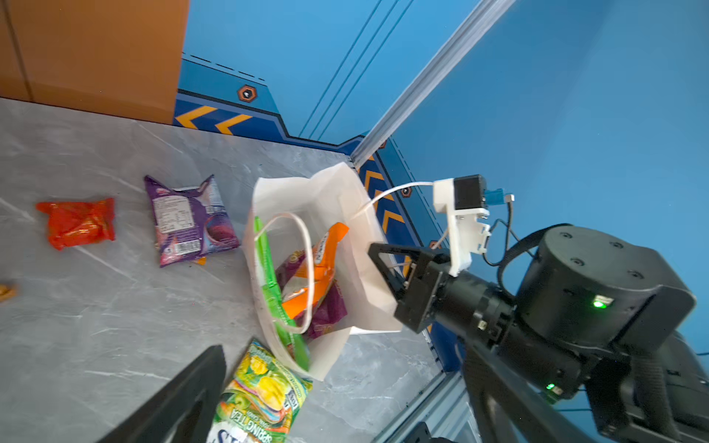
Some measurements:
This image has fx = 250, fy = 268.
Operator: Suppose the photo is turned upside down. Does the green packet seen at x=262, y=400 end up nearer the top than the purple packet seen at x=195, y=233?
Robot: Yes
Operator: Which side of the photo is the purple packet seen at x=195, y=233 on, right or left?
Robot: Left
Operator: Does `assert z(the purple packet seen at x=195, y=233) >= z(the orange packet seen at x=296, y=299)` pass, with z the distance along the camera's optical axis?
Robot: Yes
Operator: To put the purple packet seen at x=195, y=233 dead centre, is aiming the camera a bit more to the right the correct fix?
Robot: No
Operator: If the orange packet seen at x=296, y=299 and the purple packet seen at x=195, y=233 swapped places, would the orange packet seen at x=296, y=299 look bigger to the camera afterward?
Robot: No
